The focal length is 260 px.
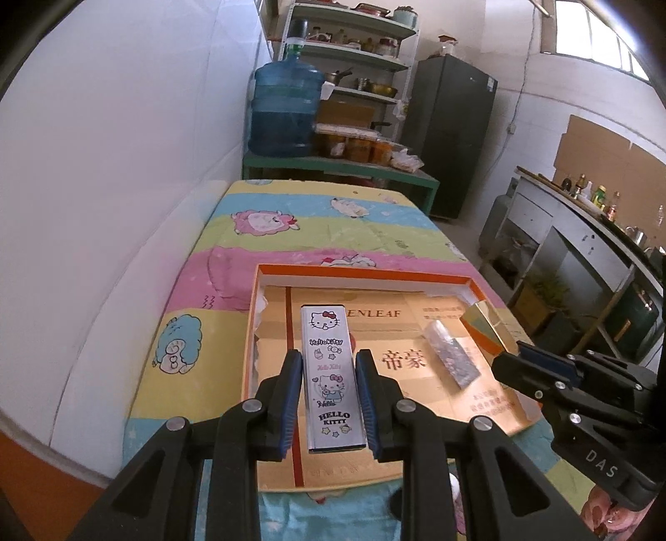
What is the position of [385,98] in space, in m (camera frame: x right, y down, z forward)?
(0.429, -1.486, 1.536)

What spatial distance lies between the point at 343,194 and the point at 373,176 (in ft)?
1.315

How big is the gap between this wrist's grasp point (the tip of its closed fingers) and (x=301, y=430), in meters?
0.091

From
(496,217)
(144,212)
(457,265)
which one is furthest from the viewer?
(496,217)

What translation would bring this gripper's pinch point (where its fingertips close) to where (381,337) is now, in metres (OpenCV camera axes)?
(0.055, 0.014, 0.132)

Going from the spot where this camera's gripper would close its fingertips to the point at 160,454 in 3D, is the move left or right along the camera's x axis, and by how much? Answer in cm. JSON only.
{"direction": "left", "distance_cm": 5.0}

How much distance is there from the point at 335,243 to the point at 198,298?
0.229 m

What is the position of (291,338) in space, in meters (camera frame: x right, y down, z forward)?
(-0.036, 0.046, 0.240)

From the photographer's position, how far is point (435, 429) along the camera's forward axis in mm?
66

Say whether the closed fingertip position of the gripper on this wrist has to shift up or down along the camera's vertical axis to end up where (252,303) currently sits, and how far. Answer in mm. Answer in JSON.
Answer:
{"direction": "up", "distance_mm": 23}

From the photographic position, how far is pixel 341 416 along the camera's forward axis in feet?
0.342

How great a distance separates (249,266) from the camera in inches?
12.96

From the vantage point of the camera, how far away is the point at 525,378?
0.346 feet

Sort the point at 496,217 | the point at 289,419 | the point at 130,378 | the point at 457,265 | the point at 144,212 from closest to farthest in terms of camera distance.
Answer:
the point at 289,419 → the point at 130,378 → the point at 144,212 → the point at 457,265 → the point at 496,217

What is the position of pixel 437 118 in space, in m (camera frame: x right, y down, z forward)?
(0.827, -1.318, 1.505)

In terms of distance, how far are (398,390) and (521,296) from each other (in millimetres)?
1443

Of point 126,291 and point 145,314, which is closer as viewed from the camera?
point 126,291

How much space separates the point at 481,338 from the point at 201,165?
46.1cm

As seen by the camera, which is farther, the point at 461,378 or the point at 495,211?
the point at 495,211

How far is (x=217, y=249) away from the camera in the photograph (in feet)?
1.138

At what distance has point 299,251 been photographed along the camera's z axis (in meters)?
0.372

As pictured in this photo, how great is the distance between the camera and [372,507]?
135 mm

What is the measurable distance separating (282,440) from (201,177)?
1.459ft

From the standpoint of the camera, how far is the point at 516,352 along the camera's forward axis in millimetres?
129

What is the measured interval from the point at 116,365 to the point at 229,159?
60.4cm

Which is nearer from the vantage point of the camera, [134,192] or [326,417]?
[326,417]

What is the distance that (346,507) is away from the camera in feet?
0.438
